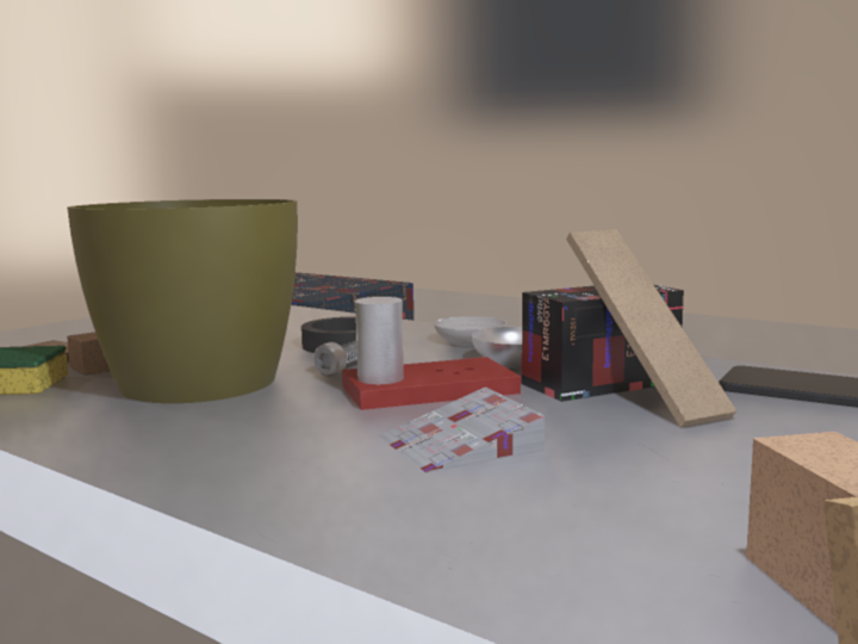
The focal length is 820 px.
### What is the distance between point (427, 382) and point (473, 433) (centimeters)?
13.4

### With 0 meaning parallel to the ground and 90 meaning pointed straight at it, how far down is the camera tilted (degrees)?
11

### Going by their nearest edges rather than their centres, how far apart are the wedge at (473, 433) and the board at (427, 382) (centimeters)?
5.6

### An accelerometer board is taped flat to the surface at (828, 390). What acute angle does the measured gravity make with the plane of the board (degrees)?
88

